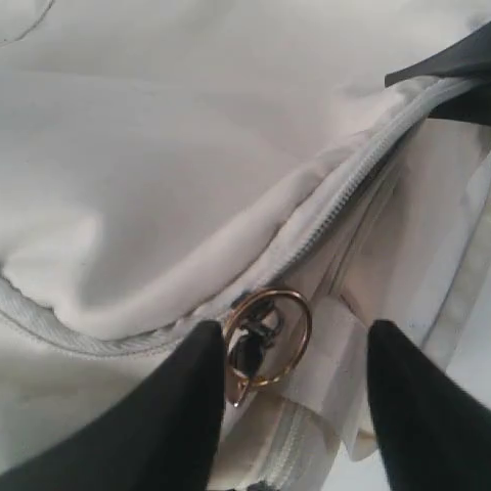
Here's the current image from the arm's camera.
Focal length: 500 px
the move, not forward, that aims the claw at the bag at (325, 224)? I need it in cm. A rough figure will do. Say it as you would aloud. right: one centimetre, up: two centimetres
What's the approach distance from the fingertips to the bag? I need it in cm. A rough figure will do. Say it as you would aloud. four centimetres
